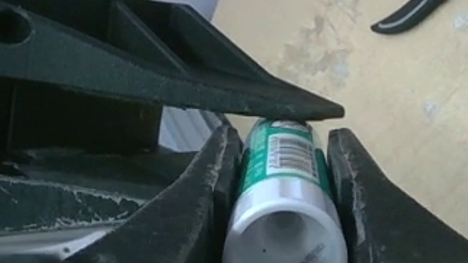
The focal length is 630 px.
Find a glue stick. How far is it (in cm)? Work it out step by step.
Position in the image: (291, 260)
Endpoints: (228, 221), (339, 221)
Span in the image = 339 − 228 = 111 px
True span ≈ 1.7 cm
Depth = focal length × true span / span in the image = 630 × 1.7 / 111 = 9.6 cm
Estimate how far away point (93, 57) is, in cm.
14.9
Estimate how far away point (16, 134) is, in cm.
17.8
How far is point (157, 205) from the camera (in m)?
0.11
